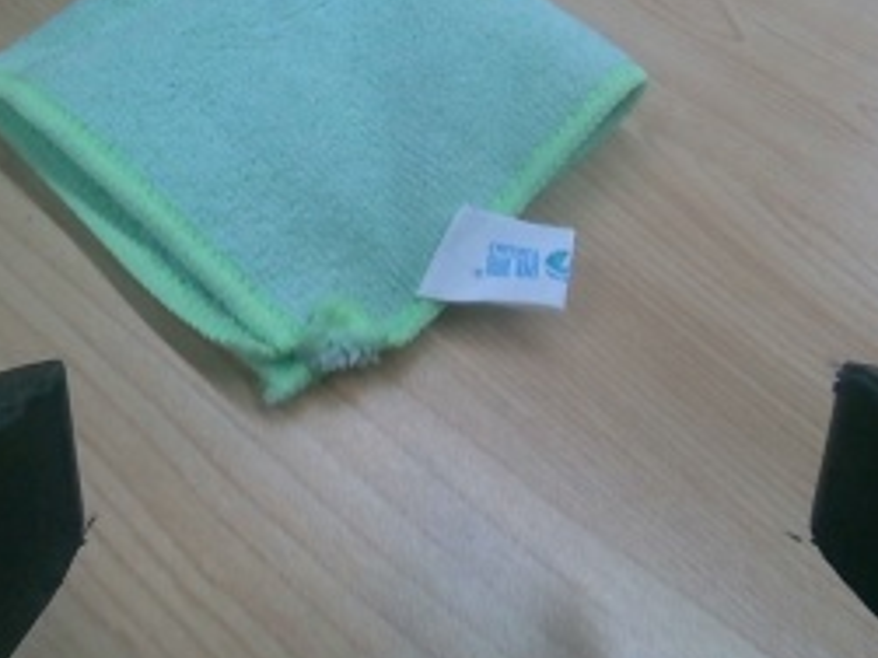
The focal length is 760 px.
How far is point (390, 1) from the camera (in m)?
0.19
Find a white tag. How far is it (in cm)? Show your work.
Pixel: (505, 257)
Endpoints: (439, 250), (569, 276)
Span in pixels = sqrt((569 - 439)**2 + (276 - 250)**2) = 133 px
Real span ~ 2.8 cm
Depth = focal length * real span / span in pixels = 760 * 2.8 / 133 = 16.0 cm
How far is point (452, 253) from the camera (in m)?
0.17
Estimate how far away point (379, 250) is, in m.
0.17
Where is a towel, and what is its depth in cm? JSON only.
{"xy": [309, 85], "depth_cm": 18.0}
